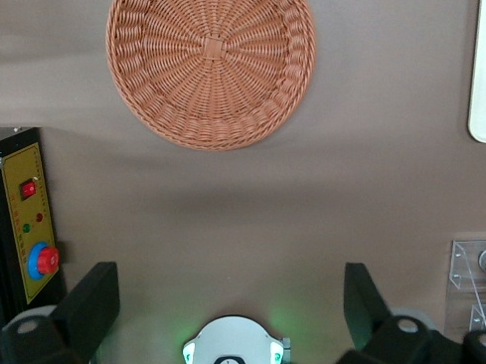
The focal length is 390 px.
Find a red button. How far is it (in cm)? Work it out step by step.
Pixel: (49, 255)
Edge pixels: (48, 247), (48, 273)
Size in the image = 273 − 247 = 26 px
Actual size ≈ 4.1 cm
Distance = focal length × actual size / size in the image = 390 × 4.1 / 26 = 61.5 cm
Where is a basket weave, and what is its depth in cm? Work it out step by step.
Pixel: (211, 38)
Edge pixels: (106, 41), (314, 41)
Size in the image = 314 − 106 = 208 px
Actual size ≈ 28.9 cm
Distance = focal length × actual size / size in the image = 390 × 28.9 / 208 = 54.2 cm
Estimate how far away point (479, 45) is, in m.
0.592
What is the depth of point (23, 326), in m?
0.104
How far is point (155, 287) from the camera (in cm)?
69.5
